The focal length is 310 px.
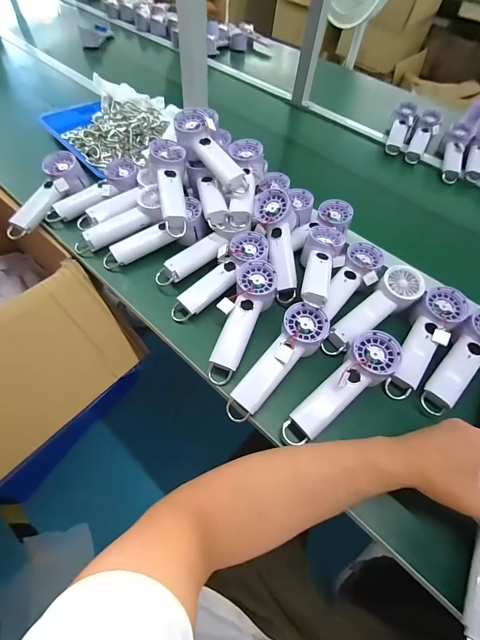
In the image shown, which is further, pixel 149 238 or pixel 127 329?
pixel 127 329

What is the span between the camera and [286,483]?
1.106ft

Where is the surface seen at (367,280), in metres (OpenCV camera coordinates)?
(0.211, -0.066, 0.507)

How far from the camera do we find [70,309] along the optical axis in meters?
0.57

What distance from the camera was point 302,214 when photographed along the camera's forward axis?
58.6cm

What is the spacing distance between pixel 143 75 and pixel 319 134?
85.2 cm

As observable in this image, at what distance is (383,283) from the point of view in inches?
19.41

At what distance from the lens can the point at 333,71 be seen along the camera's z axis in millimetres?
1516

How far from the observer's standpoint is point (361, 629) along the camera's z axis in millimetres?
431

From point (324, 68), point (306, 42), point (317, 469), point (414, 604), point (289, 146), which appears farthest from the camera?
point (324, 68)

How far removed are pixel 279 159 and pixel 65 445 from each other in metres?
1.27

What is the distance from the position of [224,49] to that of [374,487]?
1.61 meters

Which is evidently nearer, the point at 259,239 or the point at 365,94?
the point at 259,239

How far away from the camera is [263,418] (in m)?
0.41

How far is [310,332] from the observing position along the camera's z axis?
1.435 feet

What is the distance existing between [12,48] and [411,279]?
1.72 m

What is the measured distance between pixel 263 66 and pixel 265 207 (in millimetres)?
1139

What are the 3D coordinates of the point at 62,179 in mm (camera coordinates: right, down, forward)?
(-338, -268, 581)

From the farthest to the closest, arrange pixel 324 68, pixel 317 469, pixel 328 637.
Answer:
pixel 324 68
pixel 328 637
pixel 317 469

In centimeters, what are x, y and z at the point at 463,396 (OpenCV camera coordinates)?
(31.7, 10.8, 43.3)

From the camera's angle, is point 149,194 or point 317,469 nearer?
point 317,469

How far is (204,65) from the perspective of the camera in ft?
2.08

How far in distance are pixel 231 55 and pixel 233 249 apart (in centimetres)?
123.7
